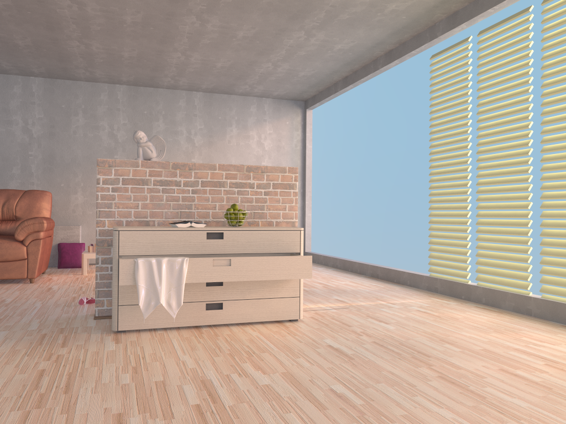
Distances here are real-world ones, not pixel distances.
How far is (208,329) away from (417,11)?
3.21 metres

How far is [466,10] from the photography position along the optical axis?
13.5 ft

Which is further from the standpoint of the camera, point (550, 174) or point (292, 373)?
point (550, 174)

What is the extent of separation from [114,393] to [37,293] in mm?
2762

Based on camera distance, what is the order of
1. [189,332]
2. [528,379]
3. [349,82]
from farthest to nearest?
[349,82]
[189,332]
[528,379]

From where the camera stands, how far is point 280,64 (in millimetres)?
5756

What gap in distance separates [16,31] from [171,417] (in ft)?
14.9

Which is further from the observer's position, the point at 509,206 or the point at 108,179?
the point at 509,206

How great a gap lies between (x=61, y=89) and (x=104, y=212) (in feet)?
13.3

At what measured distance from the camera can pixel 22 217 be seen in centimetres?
539

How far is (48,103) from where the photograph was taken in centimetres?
645

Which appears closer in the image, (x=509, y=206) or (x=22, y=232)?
(x=509, y=206)

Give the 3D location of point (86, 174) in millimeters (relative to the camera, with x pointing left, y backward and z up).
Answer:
(2641, -6589, 509)

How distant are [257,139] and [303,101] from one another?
3.17ft

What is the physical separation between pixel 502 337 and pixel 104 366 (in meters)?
2.17

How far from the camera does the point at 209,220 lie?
3.45 meters

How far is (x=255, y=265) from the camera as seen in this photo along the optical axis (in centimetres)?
287

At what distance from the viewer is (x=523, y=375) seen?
215 cm

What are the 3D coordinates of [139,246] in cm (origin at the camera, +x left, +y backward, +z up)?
(84, -286, -20)

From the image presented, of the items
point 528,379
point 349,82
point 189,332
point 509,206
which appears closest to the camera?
point 528,379

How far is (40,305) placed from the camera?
145 inches

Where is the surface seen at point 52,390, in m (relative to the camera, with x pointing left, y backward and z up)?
(0.90, -1.91, -0.70)

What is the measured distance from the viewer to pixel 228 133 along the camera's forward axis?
7.22 m
